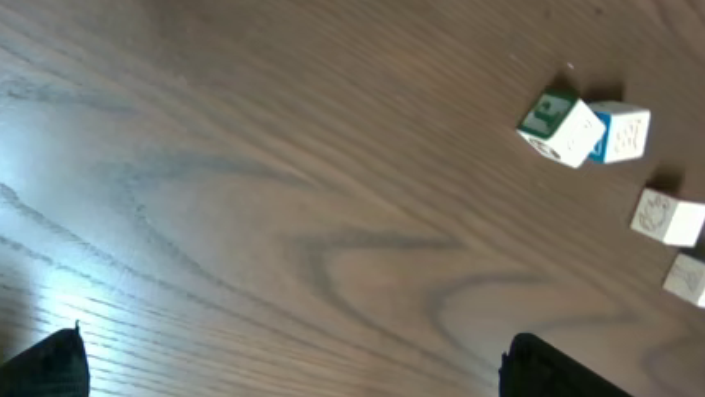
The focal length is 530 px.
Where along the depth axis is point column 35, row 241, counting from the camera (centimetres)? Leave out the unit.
24
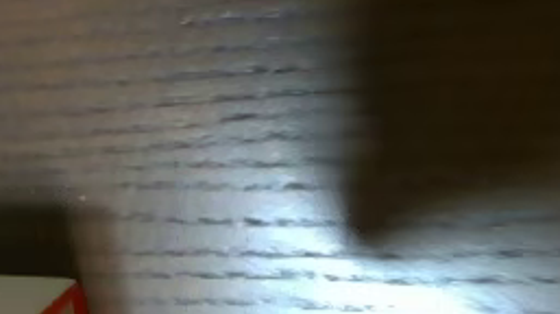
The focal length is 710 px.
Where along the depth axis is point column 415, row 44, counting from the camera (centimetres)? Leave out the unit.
10
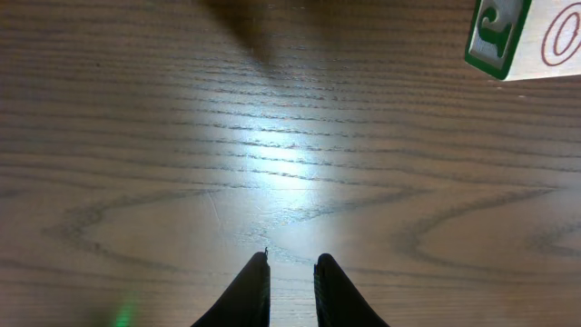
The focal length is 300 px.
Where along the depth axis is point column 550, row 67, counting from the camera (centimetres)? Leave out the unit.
10
